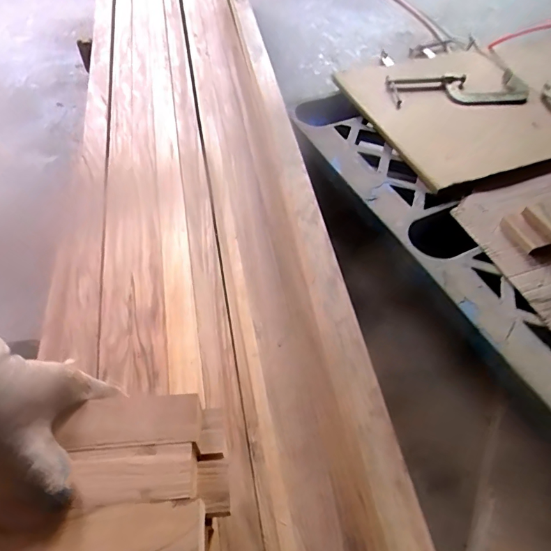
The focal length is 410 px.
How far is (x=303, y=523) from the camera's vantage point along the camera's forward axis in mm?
425

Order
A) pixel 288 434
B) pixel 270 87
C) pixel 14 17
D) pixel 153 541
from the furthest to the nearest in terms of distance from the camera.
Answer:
pixel 14 17 > pixel 270 87 > pixel 288 434 > pixel 153 541

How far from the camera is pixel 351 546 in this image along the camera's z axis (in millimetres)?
412

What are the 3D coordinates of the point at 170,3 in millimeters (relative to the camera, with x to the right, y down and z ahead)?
(-298, -772, 1151)

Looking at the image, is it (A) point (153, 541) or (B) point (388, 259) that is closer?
(A) point (153, 541)

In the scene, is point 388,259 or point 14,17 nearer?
point 388,259

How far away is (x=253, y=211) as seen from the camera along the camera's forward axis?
0.707 metres

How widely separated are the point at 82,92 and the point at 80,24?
460 millimetres

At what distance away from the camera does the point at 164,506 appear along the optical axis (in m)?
0.323

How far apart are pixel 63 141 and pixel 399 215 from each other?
0.895 meters

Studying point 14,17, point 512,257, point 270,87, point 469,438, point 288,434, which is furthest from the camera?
point 14,17

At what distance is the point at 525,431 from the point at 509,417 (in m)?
0.026

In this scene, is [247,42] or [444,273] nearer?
[444,273]

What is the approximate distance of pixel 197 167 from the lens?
76.8 cm

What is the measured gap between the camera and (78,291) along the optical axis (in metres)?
0.581

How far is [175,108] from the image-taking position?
2.754 feet

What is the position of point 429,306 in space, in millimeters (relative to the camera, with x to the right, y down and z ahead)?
(269, 54, 706)

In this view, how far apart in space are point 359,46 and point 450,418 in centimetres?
117.3

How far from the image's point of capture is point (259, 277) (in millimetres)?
618

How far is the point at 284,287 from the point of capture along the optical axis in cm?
59.9

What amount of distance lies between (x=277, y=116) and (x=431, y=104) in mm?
408

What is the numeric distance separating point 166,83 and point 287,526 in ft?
2.876

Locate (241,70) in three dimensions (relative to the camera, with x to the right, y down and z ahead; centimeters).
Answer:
(-7.8, -47.5, 93.6)
